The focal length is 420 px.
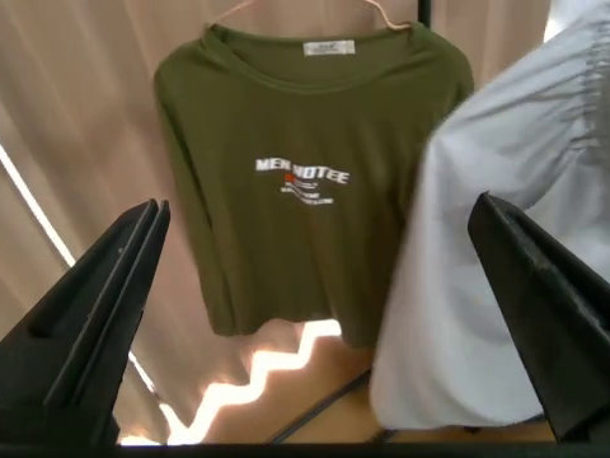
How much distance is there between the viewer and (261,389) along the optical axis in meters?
1.137

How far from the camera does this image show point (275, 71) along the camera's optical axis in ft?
1.789

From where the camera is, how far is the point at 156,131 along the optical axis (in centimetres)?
71.0

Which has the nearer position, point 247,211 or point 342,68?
point 342,68

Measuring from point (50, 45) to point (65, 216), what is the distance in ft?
0.890

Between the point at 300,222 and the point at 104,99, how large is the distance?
14.57 inches

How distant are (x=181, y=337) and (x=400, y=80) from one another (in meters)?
0.746

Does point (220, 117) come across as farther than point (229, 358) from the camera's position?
No

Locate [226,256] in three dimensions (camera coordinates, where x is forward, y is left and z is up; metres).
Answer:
(0.706, 0.136, -0.047)

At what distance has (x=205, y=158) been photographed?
0.612 metres

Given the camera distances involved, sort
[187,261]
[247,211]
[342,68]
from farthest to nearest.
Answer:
[187,261], [247,211], [342,68]

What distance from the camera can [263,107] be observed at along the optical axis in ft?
1.909

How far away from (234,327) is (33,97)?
518mm

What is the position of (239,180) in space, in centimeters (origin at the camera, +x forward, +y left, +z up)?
(63.7, 10.2, 7.7)

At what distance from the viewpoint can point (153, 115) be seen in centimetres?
69.4

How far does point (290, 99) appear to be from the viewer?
556 mm

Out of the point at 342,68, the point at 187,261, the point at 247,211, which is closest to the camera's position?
the point at 342,68

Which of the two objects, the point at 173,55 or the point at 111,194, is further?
the point at 111,194

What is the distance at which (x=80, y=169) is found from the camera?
66.5 centimetres

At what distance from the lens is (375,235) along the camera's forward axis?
0.661m

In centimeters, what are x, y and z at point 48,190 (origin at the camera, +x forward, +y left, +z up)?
(64.4, 41.6, 6.3)

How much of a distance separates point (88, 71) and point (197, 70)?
7.56 inches

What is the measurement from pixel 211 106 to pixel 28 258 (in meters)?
0.424
